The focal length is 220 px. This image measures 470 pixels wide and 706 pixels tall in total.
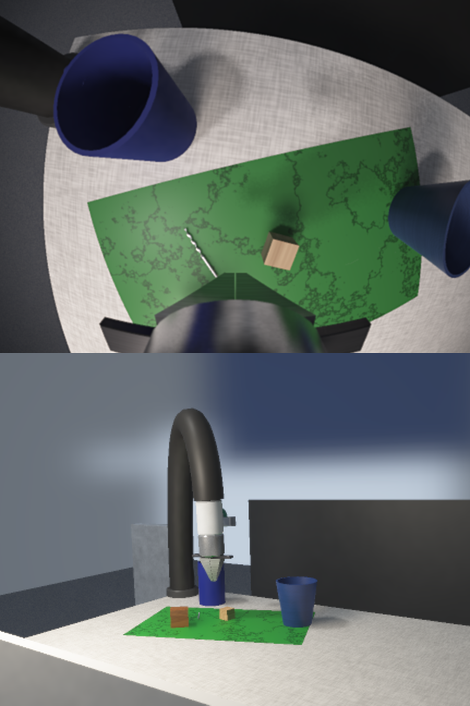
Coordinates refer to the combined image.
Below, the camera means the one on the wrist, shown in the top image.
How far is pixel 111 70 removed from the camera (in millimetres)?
124

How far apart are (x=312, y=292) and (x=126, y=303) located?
21.1 cm

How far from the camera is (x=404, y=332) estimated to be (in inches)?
8.25

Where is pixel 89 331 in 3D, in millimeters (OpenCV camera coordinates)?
(-206, 215, 210)

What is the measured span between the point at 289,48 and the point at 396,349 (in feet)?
1.517

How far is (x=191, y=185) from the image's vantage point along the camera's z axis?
7.95 inches

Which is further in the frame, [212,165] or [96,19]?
[96,19]

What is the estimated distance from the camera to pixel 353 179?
20.1 centimetres

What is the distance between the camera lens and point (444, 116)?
198mm

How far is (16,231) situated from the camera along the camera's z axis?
3.484 ft

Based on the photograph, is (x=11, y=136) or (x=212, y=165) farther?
(x=11, y=136)

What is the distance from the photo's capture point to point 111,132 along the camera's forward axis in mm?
155

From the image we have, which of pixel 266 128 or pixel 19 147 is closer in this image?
pixel 266 128

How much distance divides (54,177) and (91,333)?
0.219m

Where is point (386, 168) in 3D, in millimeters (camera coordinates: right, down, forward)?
(164, -9, 201)

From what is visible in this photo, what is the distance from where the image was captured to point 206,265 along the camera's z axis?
0.202 meters

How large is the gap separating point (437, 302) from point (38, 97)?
574 mm

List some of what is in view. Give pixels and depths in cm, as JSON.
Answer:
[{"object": "mug", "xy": [118, 101], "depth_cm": 15.7}, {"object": "block", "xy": [279, 251], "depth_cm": 17.9}, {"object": "cup", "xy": [432, 218], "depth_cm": 12.8}]
